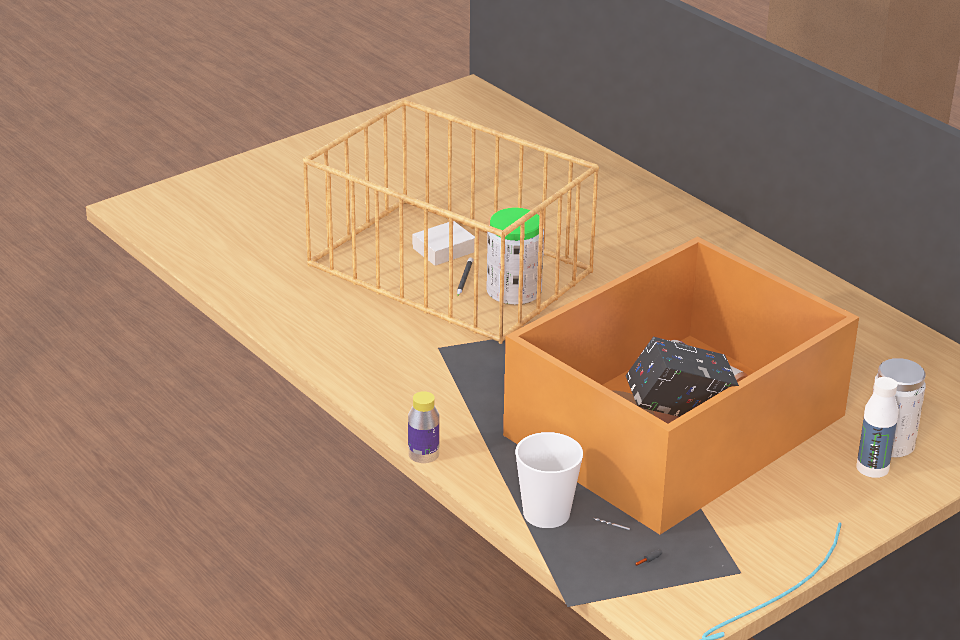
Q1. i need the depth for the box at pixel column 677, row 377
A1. I'd say 249 centimetres.

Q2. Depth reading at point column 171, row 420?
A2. Depth: 416 centimetres.

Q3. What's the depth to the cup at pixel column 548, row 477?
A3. It's roughly 248 centimetres from the lens.

